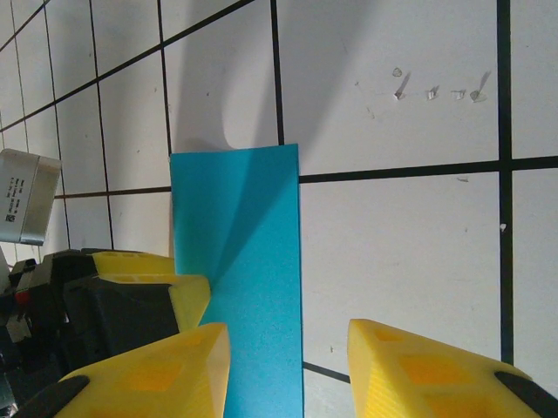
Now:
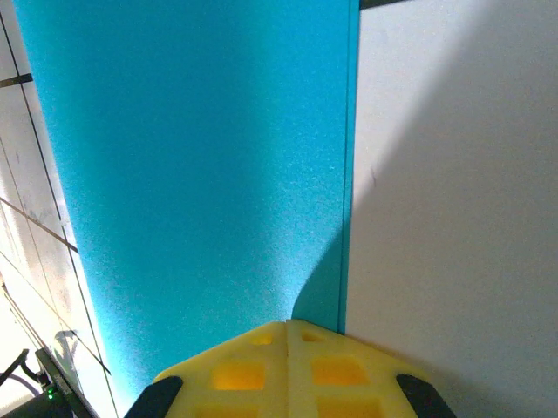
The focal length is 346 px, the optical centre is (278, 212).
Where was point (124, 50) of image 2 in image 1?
[197, 186]
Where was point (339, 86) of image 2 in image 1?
[293, 206]
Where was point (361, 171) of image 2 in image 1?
[303, 235]
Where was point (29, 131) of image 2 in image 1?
[104, 225]
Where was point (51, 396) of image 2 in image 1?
out of view
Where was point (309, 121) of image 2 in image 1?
[284, 217]
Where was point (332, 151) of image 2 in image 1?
[292, 228]
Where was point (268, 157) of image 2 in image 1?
[268, 231]
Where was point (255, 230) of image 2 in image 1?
[261, 265]
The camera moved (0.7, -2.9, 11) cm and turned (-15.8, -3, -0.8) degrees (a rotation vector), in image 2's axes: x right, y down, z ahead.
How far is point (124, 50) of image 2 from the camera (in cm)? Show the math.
Same point in image 1: (197, 186)
Lens distortion: small
Corrected for the turn = (197, 186) rotated by (15.8, 3, 0.8) degrees = (213, 85)
Shift in x = 213 - 124 = 89 px
Pixels from centre = 213 - 278 = -65 px
Depth = (focal length × move right - pixels from centre × move ahead) / shift = (346 × 0.7 - (-65) × 11) / 89 = (242.2 - (-715)) / 89 = 957.2 / 89 = 10.8 cm
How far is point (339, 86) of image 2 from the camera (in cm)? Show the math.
Same point in image 1: (293, 206)
Lens distortion: small
Corrected for the turn = (293, 206) rotated by (15.8, 3, 0.8) degrees = (313, 108)
Shift in x = 313 - 339 = -26 px
Pixels from centre = 313 - 278 = 35 px
Depth = (focal length × move right - pixels from centre × move ahead) / shift = (346 × 0.7 - 35 × 11) / (-26) = (242.2 - 385) / (-26) = -142.8 / (-26) = 5.5 cm
